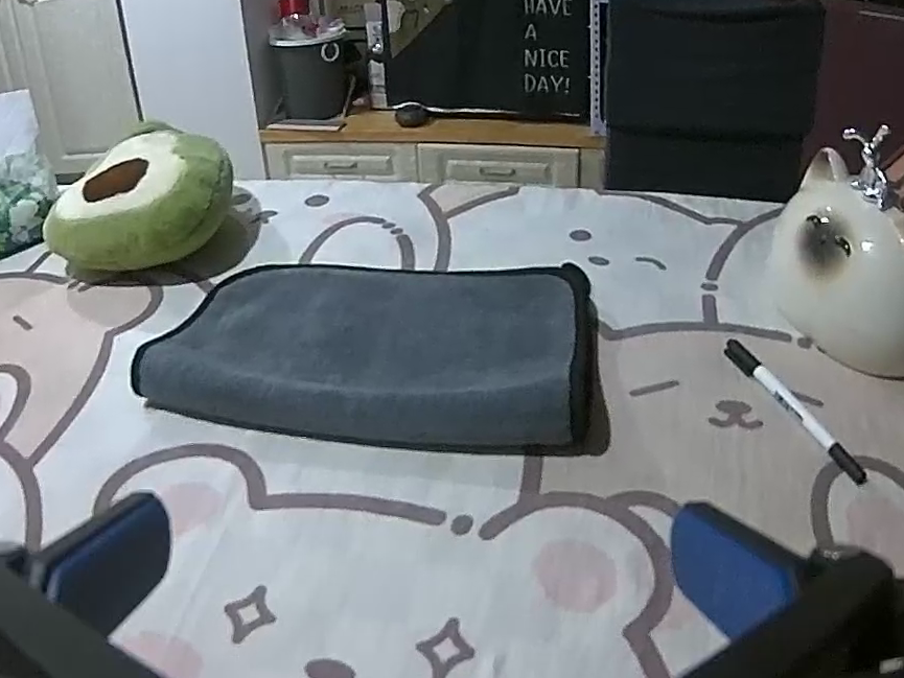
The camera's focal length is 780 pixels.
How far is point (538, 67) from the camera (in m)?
2.173
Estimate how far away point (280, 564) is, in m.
0.400
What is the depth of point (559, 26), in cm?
208.3
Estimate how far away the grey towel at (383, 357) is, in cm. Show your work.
Real size ≈ 30.5 cm
Edge pixels: (135, 359), (594, 357)
Size in the image = sqrt((594 - 135)^2 + (359 - 357)^2) = 459 px
Depth = focal length * real size / size in the image = 780 * 30.5 / 459 = 51.8 cm
